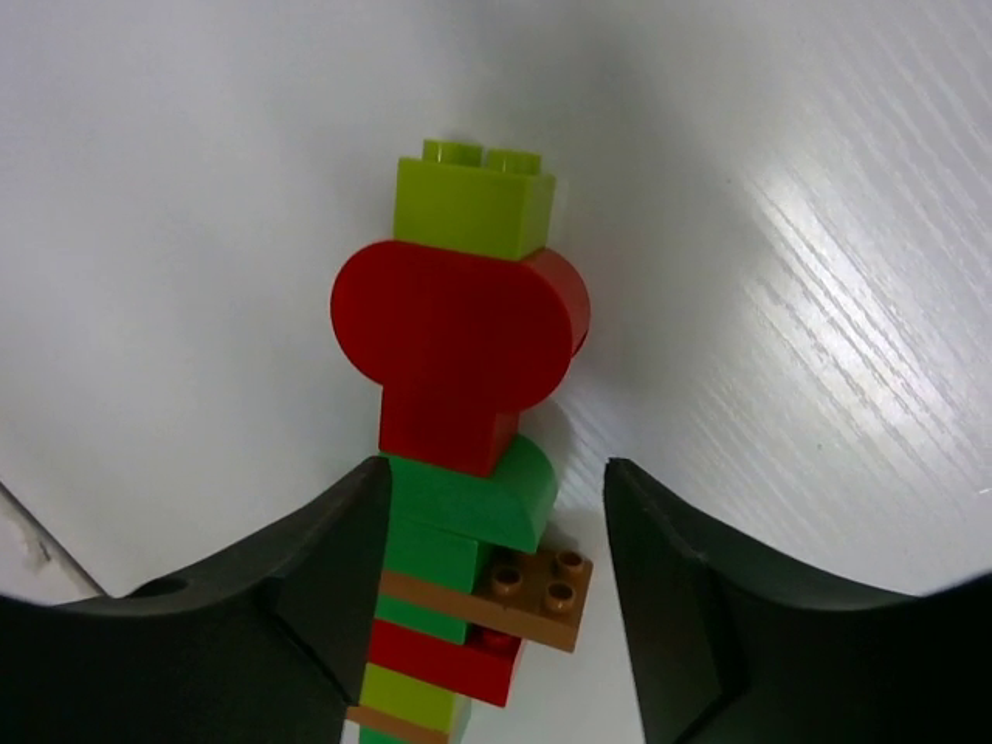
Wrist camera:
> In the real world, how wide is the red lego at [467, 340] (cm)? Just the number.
5.8
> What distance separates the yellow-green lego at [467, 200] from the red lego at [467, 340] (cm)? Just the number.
3.3
